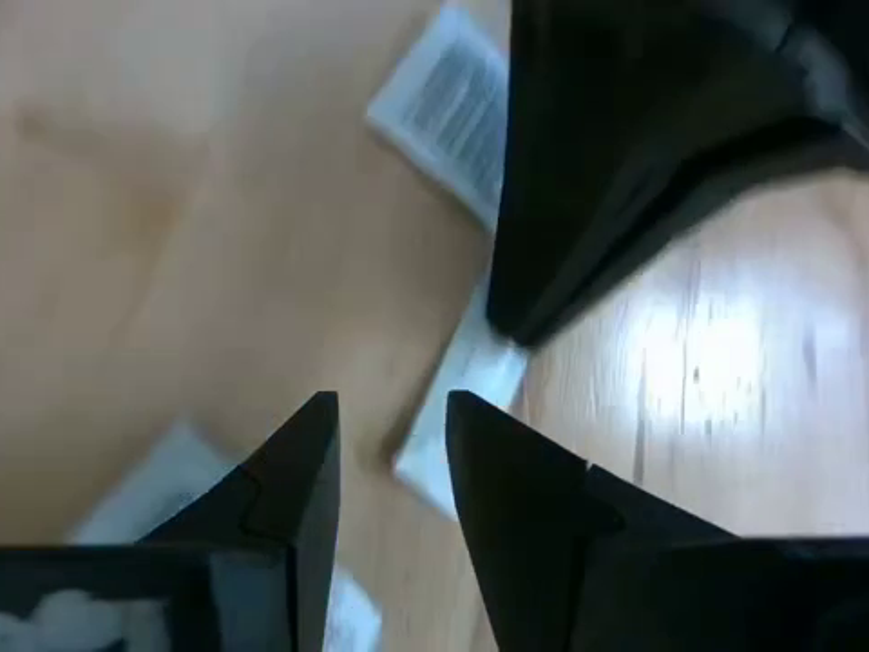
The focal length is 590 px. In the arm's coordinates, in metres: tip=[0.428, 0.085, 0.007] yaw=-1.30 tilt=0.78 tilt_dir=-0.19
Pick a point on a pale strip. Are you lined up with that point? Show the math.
Pale strip: at (429, 446)
Going straight down, the gripper lands at: (373, 435)
Error right in the picture ≈ 0.013 m
Error up in the picture ≈ -0.002 m
Picture right, in the arm's axes = (cos(yaw), sin(yaw)) = (cos(-1.30), sin(-1.30)) = (0.267, -0.964)
Picture up, in the arm's axes = (-sin(yaw), cos(yaw)) = (0.964, 0.267)
Move = error right × picture right + error up × picture up = 0.013 × (0.267, -0.964) + (-0.002) × (0.964, 0.267) = (0.002, -0.013) m
Goal = tip + move = (0.428, 0.085) + (0.002, -0.013) = (0.430, 0.072) m
Distance to move = √(0.002² + (-0.013)²) = 0.013 m
Lined up (within 0.02 m)? 0.013 < 0.02, so yes
